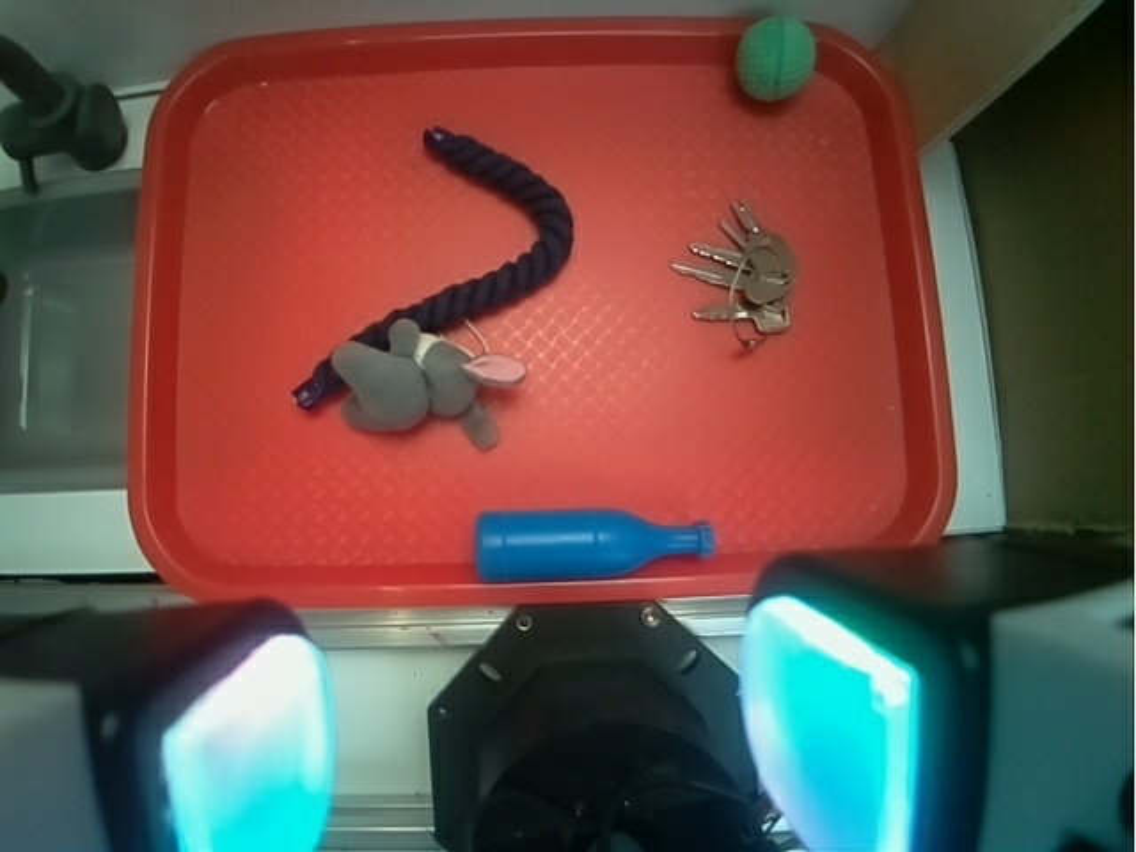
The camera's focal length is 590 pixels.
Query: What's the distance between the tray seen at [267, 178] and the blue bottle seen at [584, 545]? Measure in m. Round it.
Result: 0.25
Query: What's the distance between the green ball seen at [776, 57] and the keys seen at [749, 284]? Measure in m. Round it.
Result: 0.12
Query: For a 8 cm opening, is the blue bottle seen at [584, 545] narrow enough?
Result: Yes.
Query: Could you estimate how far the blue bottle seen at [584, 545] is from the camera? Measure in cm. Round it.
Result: 27
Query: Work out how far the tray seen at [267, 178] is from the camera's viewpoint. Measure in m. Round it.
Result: 0.31
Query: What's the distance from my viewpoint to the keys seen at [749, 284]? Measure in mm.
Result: 303
